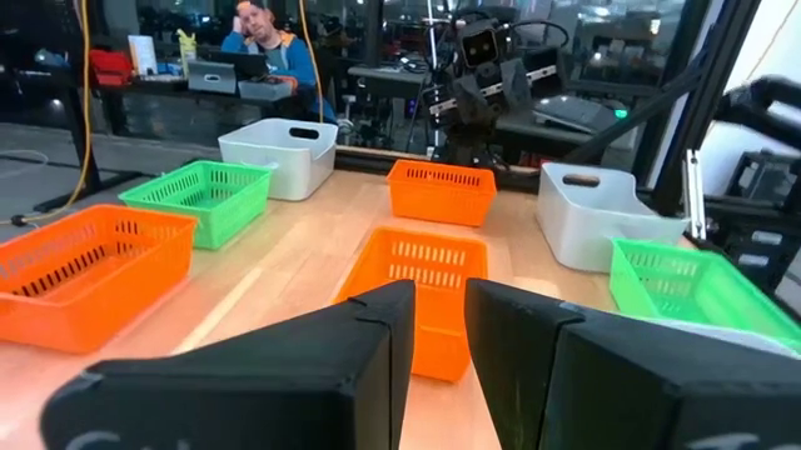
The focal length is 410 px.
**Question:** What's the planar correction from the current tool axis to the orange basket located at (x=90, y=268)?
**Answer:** 13.0 inches left, then 4.8 inches down

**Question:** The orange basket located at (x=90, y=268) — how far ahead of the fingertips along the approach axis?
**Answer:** 10.7 inches

